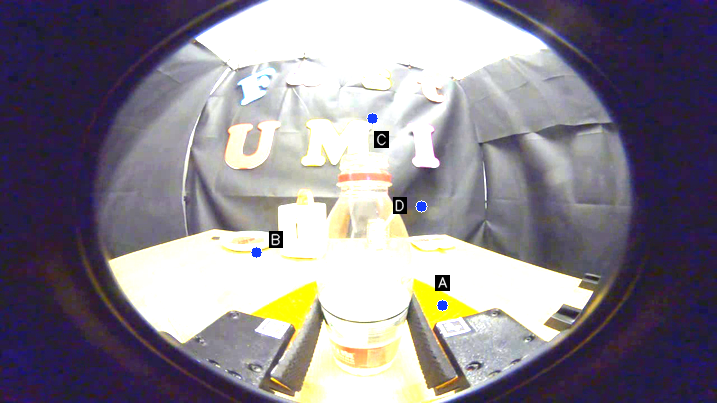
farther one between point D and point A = point D
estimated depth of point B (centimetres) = 46.0
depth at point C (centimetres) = 89.5
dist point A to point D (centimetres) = 85.0
